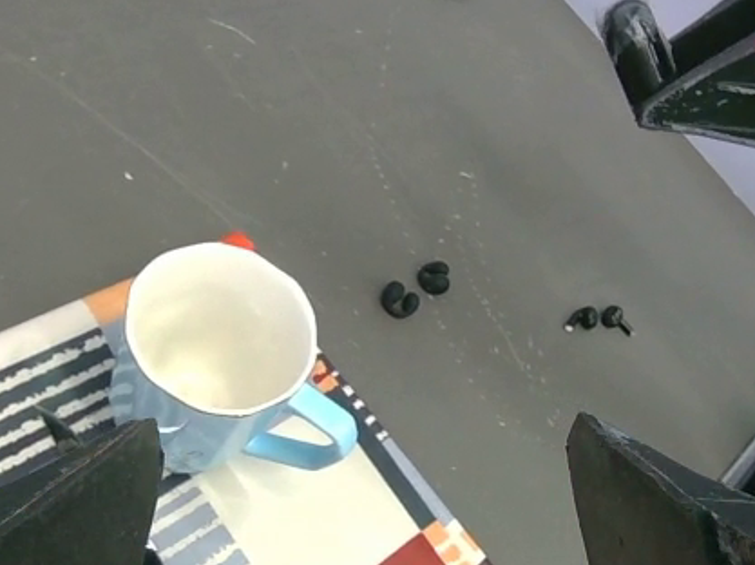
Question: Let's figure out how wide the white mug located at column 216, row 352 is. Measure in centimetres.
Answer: 8 centimetres

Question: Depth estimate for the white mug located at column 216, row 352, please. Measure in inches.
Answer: 12 inches

